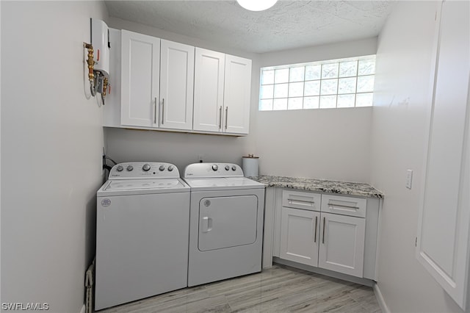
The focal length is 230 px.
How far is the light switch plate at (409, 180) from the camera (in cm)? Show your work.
Edge pixels: (409, 169), (408, 189)
Real span ≈ 12.4 cm
Span in pixels = √((409 − 408)² + (189 − 169)²) = 20 px
Depth = focal length × real span / span in pixels = 230 × 12.4 / 20 = 142.6 cm
